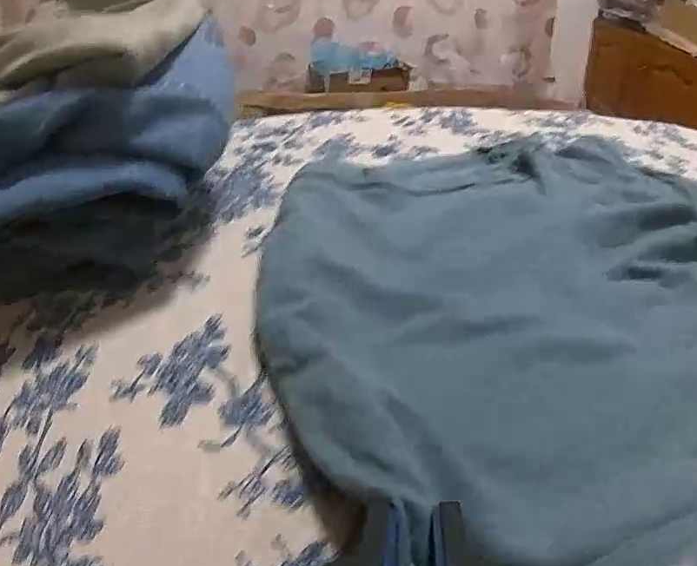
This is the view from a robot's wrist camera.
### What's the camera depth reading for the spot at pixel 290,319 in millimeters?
About 190 millimeters.

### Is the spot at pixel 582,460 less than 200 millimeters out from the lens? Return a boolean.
true

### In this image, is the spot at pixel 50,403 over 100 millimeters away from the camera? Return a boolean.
true

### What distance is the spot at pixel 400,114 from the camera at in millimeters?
416 millimeters from the camera.

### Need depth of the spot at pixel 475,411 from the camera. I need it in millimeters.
I'd say 158 millimeters.

